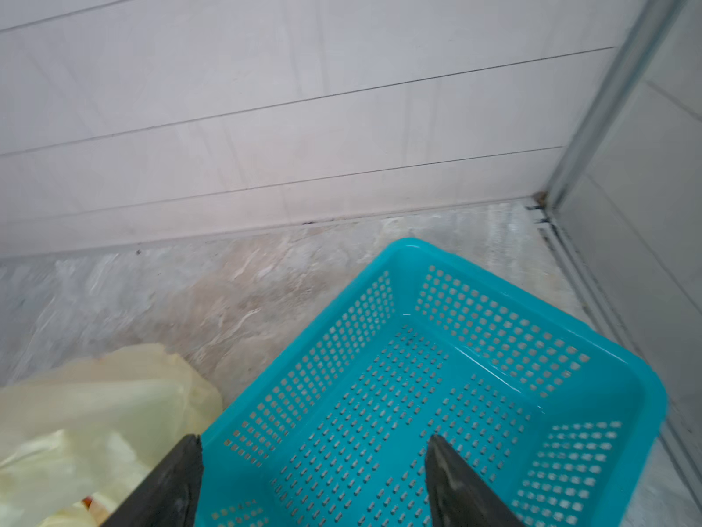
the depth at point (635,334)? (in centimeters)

41.5

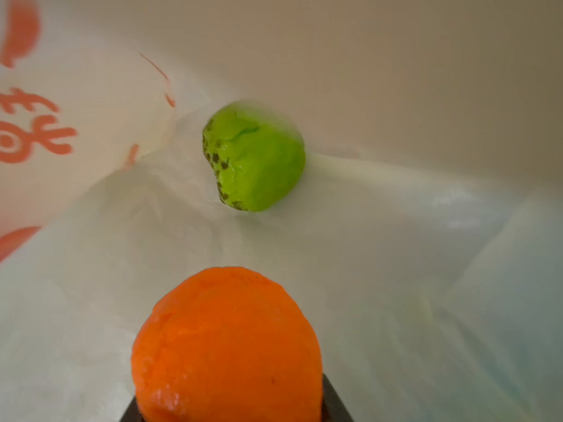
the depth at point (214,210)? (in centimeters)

26.8

